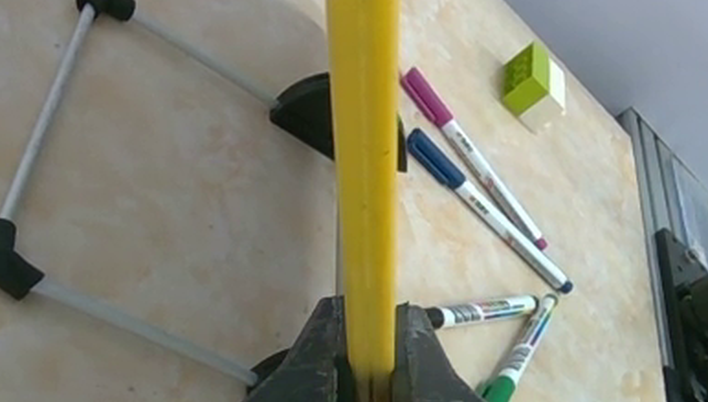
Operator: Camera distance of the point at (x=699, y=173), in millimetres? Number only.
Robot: 897
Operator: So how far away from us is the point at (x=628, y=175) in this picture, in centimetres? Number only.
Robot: 73.8
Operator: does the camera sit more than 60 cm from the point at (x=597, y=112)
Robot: yes
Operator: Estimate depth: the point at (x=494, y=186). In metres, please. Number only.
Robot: 0.503
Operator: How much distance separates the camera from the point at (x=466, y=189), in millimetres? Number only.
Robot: 471
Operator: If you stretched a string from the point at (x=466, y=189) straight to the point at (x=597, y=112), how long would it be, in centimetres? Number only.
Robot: 36.3
